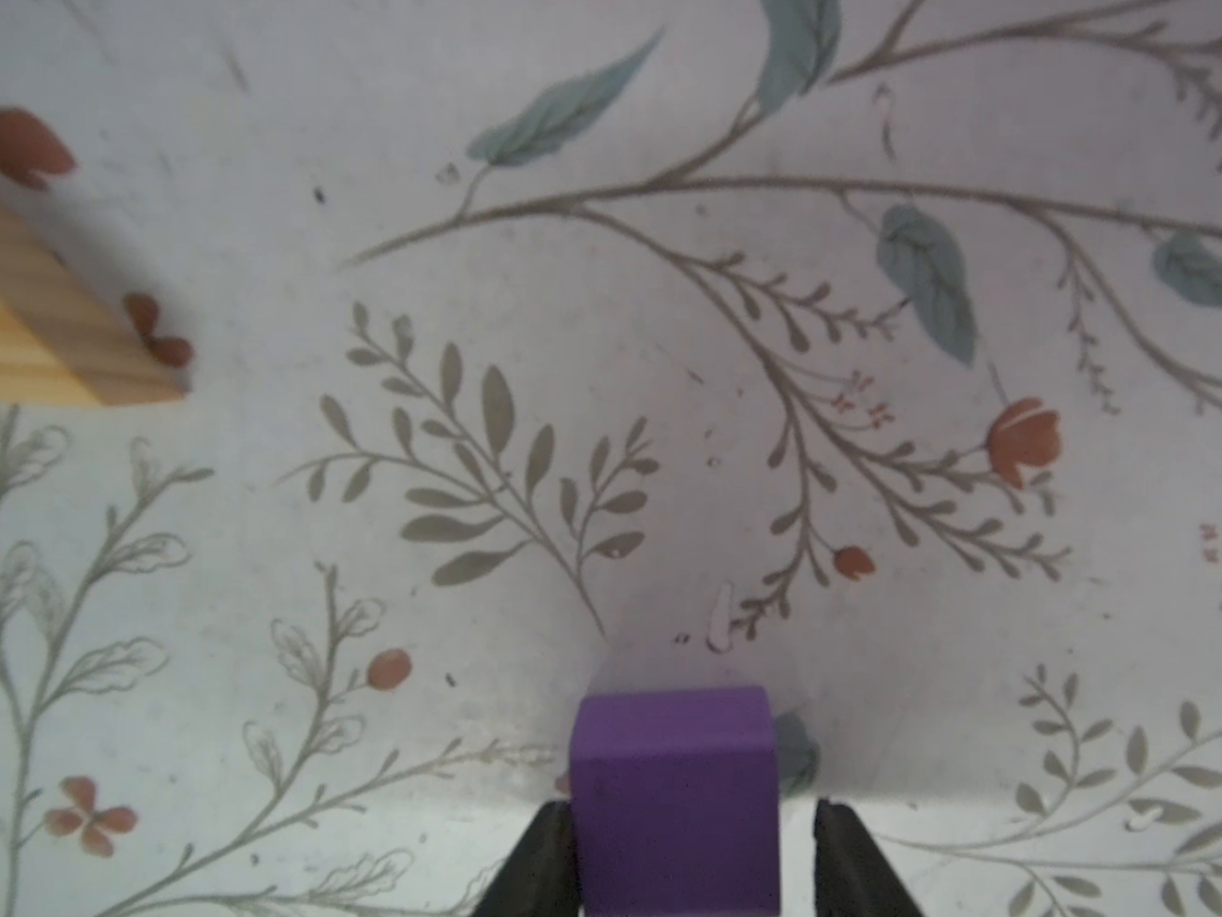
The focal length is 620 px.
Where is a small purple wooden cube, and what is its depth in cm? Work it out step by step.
Pixel: (676, 753)
Edge pixels: (574, 813), (777, 801)
Size in the image = √((777 - 574)² + (813 - 801)²) = 203 px
Physical size ≈ 2.9 cm
Depth = focal length × physical size / size in the image = 620 × 2.9 / 203 = 8.9 cm
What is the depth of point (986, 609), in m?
0.099
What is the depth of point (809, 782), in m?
0.105
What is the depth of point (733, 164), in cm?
8.5
